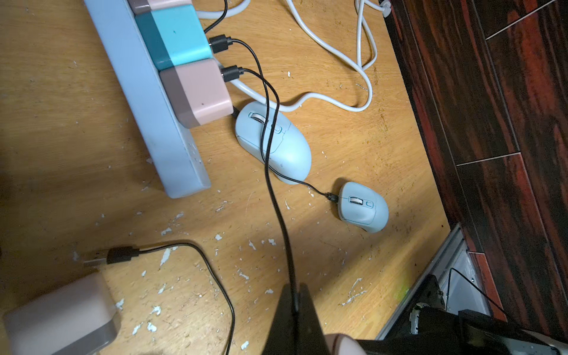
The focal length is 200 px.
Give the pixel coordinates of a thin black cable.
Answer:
(277, 210)

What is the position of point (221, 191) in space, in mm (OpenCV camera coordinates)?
(-73, 12, 210)

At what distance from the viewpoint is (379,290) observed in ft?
1.051

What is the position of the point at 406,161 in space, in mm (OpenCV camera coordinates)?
(252, -36, 436)

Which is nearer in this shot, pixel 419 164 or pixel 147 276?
pixel 147 276

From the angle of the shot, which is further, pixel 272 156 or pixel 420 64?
pixel 420 64

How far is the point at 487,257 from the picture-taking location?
0.494 meters

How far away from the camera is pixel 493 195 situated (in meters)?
0.455

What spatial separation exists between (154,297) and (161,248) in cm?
3.8

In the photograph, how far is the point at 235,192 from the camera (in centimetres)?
21.7

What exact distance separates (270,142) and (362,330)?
28.0 centimetres

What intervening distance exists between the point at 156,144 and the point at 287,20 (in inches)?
10.70

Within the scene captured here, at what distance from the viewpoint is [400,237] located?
1.232 ft

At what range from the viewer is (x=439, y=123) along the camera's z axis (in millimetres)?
494

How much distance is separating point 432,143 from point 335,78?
344mm

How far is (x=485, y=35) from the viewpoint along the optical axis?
15.72 inches

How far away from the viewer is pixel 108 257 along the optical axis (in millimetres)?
148

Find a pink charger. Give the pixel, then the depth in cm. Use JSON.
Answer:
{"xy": [200, 92], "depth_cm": 15.7}

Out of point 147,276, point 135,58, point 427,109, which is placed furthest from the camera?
point 427,109

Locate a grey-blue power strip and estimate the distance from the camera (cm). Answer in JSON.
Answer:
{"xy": [144, 101], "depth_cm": 14.5}
